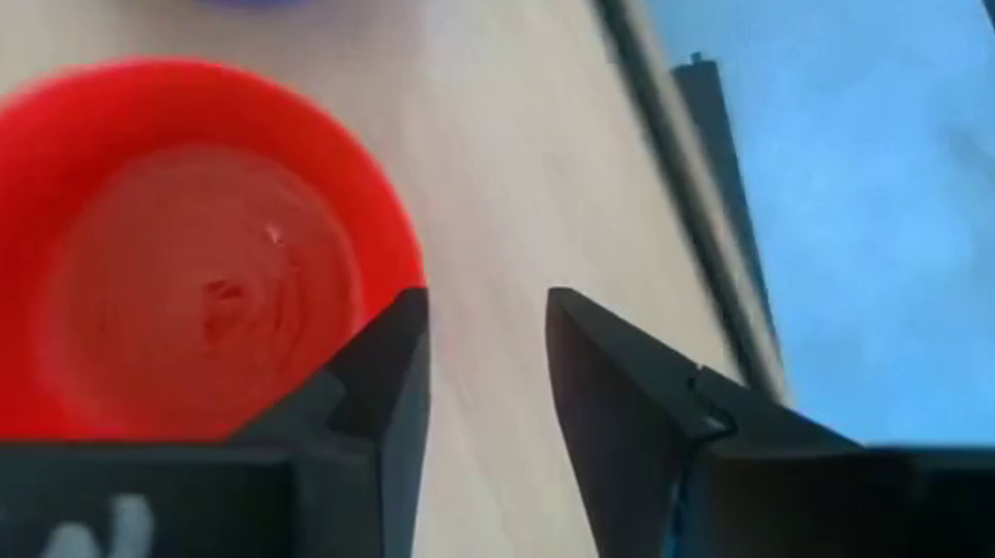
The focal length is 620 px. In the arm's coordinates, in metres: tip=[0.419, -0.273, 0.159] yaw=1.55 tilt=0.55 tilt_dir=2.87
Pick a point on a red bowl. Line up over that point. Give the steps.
Red bowl: pixel (126, 259)
Going straight down, the gripper lands at: (409, 330)
Offset right in the image ~ -0.102 m
Offset up in the image ~ 0.024 m
Image right, in the arm's axes = (cos(yaw), sin(yaw)) = (cos(1.55), sin(1.55)) = (0.021, 1.000)
Image up, in the arm's axes = (-sin(yaw), cos(yaw)) = (-1.000, 0.021)
Move = offset right * image right + offset up * image up = -0.102 * (0.021, 1.000) + 0.024 * (-1.000, 0.021) = (-0.026, -0.101) m
Target = tip + move = (0.419, -0.273) + (-0.026, -0.101) = (0.393, -0.374) m
Length of the move = sqrt((-0.026)**2 + (-0.101)**2) = 0.104 m
Lined up to begin with (within 0.02 m)? 0.104 >= 0.02, so no
